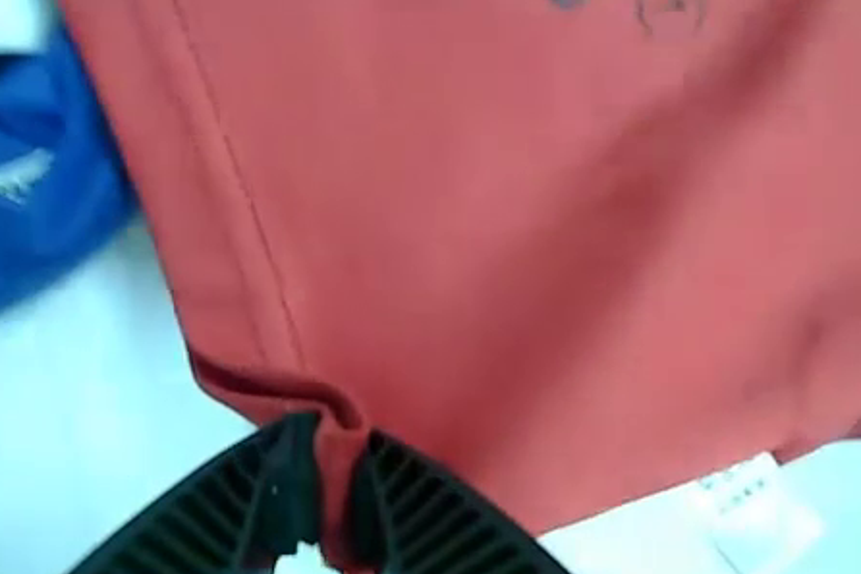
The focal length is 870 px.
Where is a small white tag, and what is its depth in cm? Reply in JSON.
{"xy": [763, 528], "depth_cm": 18.8}
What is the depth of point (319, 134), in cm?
16.0
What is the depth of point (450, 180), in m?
0.165
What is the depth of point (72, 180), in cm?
15.4
